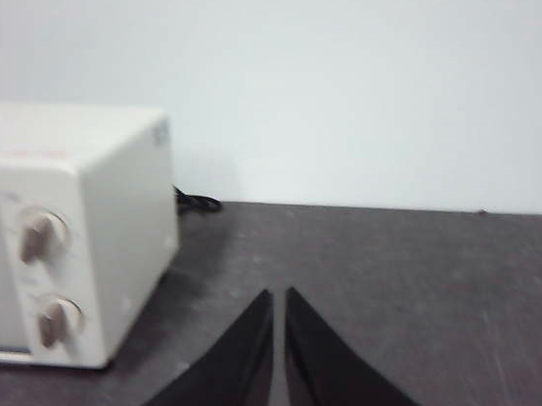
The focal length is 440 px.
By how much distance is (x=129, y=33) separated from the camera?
2.130 feet

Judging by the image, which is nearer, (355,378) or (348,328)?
(355,378)

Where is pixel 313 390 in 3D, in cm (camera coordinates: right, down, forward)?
(0.7, 3.2, 7.6)

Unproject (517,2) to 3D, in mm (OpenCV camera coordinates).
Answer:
(337, -275, 598)

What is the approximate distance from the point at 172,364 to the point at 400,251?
343 mm

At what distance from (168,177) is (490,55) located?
485mm

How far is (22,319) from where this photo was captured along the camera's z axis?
35.4 cm

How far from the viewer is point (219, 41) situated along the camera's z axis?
0.64 metres

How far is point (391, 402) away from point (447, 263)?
1.820ft

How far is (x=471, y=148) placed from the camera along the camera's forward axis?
0.68m

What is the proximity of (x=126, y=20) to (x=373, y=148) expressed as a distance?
0.41 meters

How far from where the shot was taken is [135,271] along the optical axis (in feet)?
1.35

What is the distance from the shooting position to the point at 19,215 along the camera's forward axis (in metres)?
0.31

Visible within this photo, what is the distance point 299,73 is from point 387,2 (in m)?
0.15

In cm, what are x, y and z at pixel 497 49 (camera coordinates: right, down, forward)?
(32.2, -21.9, 62.3)

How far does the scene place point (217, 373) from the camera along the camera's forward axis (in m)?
0.08

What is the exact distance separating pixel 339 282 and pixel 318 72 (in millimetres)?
313

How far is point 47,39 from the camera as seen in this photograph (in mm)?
660

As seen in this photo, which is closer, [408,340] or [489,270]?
[408,340]

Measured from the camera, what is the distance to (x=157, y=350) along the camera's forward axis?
1.392 ft

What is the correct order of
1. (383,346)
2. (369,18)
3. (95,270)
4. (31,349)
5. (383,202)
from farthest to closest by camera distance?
(383,202), (369,18), (383,346), (31,349), (95,270)

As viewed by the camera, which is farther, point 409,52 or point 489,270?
point 409,52

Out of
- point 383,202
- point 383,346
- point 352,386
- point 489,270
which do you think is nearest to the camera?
point 352,386
